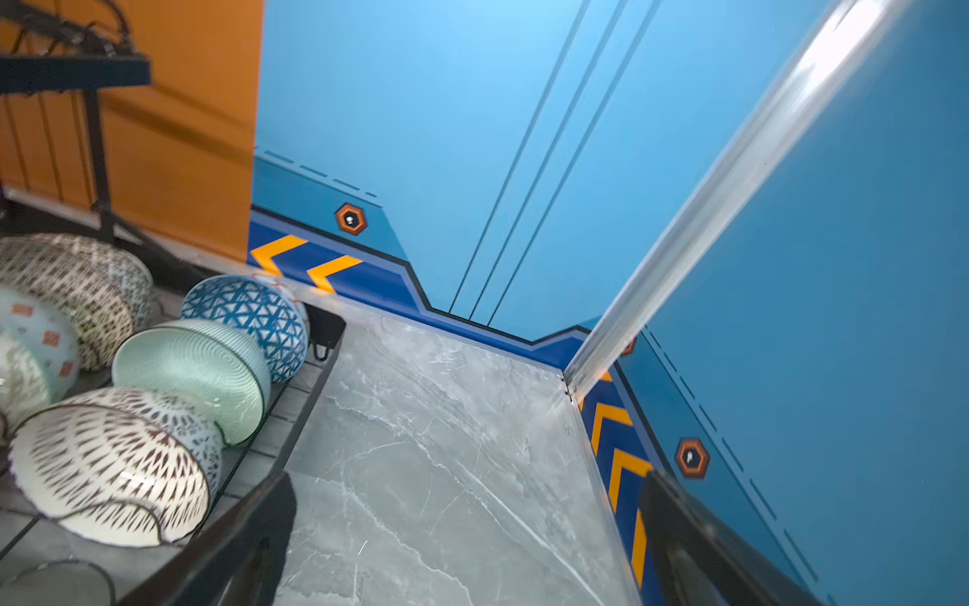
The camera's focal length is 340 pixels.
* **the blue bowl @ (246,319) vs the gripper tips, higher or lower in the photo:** higher
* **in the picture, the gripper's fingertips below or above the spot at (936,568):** above
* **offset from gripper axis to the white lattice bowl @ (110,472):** left by 11 in and down by 6 in
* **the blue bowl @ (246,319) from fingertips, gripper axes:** left by 8 in, down by 3 in and forward by 8 in
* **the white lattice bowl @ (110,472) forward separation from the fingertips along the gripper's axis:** 5 in
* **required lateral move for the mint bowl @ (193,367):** left
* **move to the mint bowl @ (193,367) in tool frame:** left by 10 in, down by 4 in and forward by 7 in
